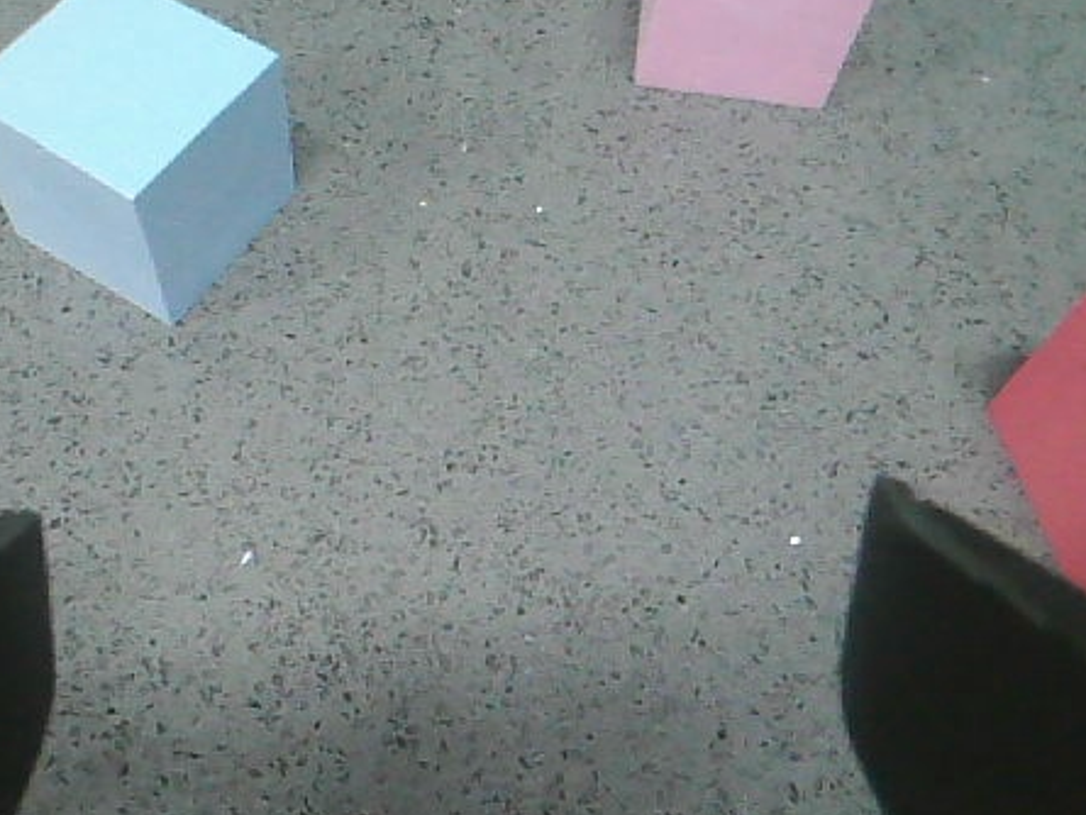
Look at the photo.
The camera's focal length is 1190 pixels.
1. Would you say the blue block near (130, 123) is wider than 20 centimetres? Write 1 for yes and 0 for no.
0
